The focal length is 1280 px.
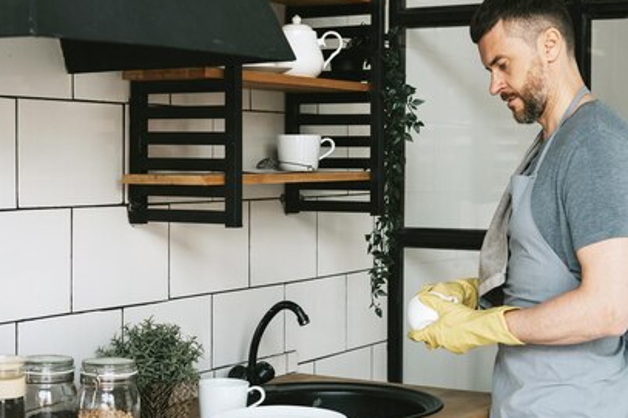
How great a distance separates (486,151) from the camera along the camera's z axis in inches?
136

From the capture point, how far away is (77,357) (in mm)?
2623

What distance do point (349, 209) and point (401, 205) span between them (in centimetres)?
31

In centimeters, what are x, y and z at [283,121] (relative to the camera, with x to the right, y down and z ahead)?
(-8, -23, 329)

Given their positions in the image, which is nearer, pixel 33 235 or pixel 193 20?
pixel 193 20

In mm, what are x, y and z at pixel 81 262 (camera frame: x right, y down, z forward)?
(-475, 110, 2631)

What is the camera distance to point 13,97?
245cm

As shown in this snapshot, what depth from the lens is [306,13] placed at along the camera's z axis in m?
3.25

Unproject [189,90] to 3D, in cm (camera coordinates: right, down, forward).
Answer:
(-26, -25, 267)

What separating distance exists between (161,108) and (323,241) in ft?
2.82

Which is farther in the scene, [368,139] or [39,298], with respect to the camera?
[368,139]

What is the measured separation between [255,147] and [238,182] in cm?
55

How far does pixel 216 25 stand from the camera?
214 cm

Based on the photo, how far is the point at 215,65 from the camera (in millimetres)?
2540

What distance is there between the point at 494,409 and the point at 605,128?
66 cm

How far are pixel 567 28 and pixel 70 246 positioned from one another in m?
1.12

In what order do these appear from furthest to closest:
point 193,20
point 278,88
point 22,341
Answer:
1. point 278,88
2. point 22,341
3. point 193,20

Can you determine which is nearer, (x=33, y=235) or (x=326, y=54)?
(x=33, y=235)

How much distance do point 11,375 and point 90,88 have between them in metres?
0.66

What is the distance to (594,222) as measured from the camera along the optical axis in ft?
7.88

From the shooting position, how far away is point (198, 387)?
281 cm

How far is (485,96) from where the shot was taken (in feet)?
11.3

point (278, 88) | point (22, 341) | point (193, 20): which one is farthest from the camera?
point (278, 88)
